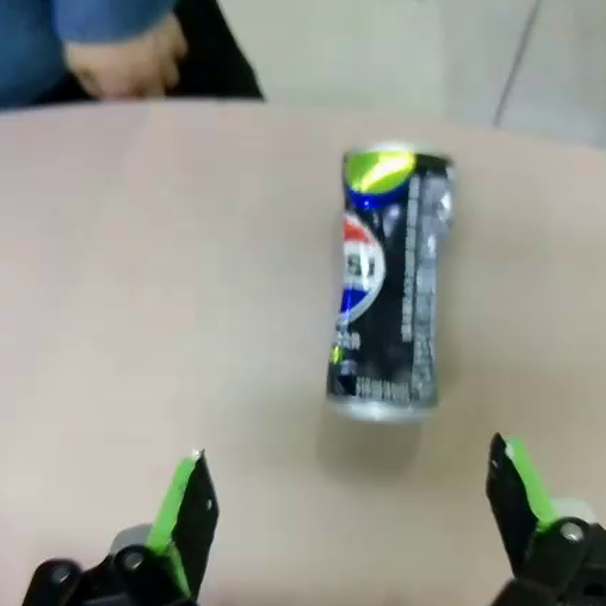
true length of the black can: 11.5 cm.
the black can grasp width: 4.1 cm.
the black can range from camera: 21.1 cm.
